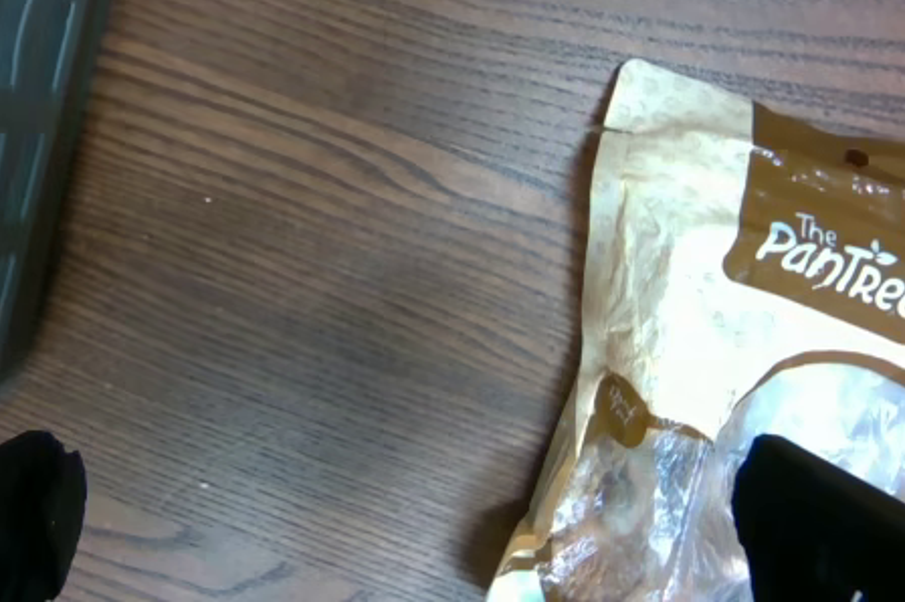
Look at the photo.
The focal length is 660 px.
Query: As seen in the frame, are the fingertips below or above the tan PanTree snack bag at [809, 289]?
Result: below
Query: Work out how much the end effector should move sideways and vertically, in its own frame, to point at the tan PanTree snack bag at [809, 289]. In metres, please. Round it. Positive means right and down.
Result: 0.13, 0.03
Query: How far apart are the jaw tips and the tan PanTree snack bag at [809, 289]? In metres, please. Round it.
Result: 0.16
